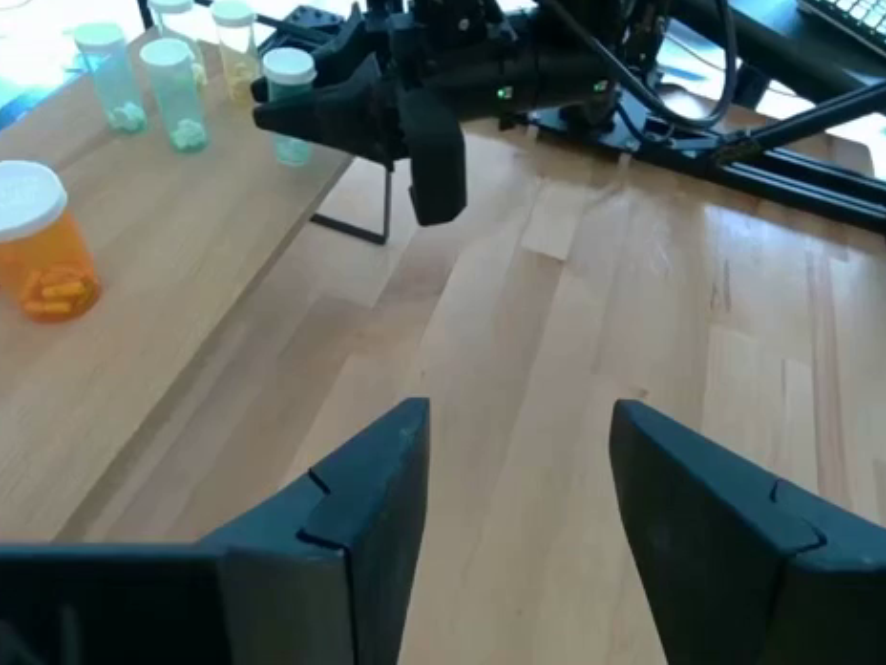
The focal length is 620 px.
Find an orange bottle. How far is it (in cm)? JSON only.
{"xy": [4, 213], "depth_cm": 24.8}
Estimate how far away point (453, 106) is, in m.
0.348
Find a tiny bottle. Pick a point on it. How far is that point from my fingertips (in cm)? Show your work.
Where the fingertips would meet: pixel (522, 435), depth ≈ 11.0 cm
Tiny bottle: pixel (98, 37), depth ≈ 33.5 cm
Ahead = object depth − fingertip depth = 33.5 − 11.0 = 22.5 cm
Right of the fingertips ≈ -21.1 cm
Down from the fingertips ≈ -17.8 cm
Distance = √(ahead² + right² + down²) = √(22.5² + (-21.1)² + (-17.8)²) = 35.6 cm
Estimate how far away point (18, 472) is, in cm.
26.1
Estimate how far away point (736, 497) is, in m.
0.069
